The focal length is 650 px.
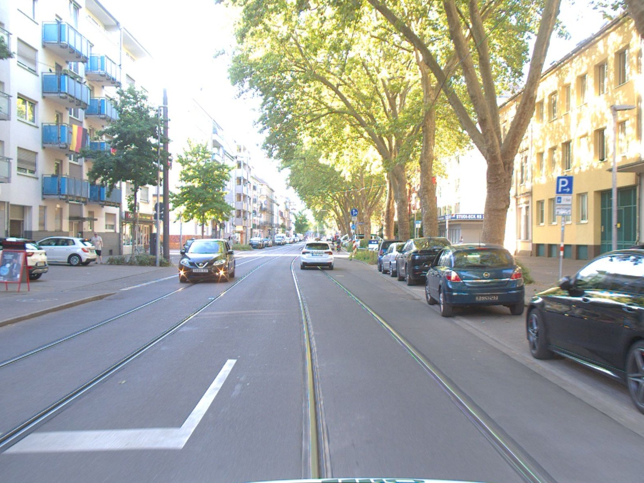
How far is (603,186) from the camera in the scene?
36.6 meters

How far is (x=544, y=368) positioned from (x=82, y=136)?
1358 inches

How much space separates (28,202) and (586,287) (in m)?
33.9

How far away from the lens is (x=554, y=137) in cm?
4438

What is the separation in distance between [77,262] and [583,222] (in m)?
29.4

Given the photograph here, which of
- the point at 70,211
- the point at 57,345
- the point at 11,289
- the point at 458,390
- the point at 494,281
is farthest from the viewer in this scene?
the point at 70,211

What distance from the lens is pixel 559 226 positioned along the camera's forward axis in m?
43.6

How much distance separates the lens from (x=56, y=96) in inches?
1468

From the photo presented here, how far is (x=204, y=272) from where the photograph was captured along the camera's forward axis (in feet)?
76.4

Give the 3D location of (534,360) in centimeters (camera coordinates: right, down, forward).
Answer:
(281, 149, 852)

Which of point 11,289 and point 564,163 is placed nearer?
point 11,289

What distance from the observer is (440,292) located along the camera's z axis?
1389cm

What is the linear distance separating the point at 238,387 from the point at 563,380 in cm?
363

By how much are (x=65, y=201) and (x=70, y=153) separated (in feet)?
10.9

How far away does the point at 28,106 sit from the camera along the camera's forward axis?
118 ft

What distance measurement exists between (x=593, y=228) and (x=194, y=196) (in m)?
34.8

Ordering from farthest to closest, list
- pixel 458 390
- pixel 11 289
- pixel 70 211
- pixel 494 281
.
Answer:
pixel 70 211 > pixel 11 289 > pixel 494 281 > pixel 458 390

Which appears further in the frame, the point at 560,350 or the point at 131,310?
the point at 131,310

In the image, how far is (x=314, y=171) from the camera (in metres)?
77.4

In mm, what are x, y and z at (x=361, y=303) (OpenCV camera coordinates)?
(987, 1474, 16173)

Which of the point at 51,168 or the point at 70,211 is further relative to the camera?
the point at 70,211

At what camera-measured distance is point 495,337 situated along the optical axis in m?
10.5

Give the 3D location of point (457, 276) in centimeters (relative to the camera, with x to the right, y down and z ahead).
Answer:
(274, 67, 1308)
